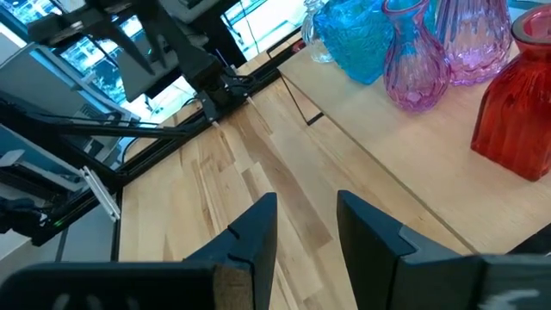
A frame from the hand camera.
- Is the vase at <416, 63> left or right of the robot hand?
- right
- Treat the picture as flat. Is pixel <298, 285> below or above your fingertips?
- below
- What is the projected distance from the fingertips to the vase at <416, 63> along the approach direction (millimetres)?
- 166 mm
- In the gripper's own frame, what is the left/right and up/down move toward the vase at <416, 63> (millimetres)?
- 110 mm right / 46 mm up
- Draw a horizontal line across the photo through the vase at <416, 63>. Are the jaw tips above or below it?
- below
